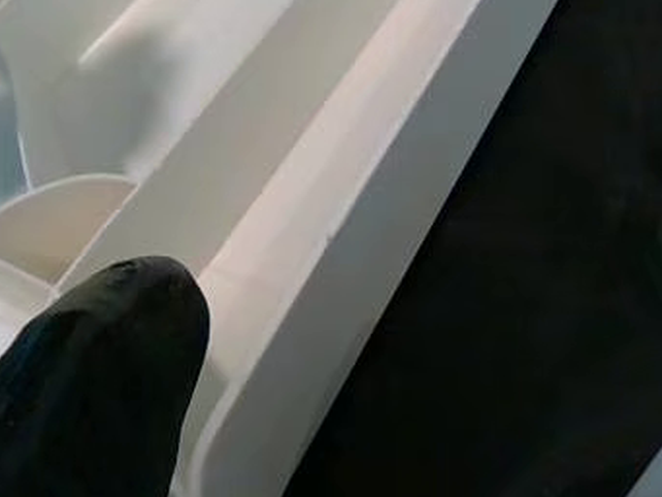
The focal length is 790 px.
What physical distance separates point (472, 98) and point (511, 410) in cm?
6.4

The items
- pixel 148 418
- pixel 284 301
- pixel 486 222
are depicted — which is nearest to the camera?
pixel 148 418

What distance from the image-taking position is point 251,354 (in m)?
0.13

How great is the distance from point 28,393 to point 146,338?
0.02 meters

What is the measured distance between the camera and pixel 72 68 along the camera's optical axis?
0.26 meters

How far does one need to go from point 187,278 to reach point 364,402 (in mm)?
68

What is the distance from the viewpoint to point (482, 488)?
0.14 m

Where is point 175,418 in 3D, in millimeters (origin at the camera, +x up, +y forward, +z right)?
(-20, 95, -18)

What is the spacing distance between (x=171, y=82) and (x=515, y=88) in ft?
0.33

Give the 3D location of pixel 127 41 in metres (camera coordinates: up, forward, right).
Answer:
(0.069, 0.258, -0.068)

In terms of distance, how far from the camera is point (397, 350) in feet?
0.54

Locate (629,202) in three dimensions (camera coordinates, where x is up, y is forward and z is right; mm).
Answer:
(10, 168, 65)

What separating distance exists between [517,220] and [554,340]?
0.102 feet

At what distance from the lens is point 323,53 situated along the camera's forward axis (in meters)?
0.19

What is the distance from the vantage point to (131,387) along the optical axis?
83 millimetres

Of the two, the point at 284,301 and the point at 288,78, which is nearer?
the point at 284,301

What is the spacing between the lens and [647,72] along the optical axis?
0.19 m

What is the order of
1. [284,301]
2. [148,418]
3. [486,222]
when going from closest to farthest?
[148,418] → [284,301] → [486,222]

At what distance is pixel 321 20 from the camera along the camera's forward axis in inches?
7.56

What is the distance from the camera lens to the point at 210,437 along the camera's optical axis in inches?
4.73

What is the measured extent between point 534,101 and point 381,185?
0.07 metres

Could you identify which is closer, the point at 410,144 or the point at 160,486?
the point at 160,486

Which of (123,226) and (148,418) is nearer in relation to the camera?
(148,418)
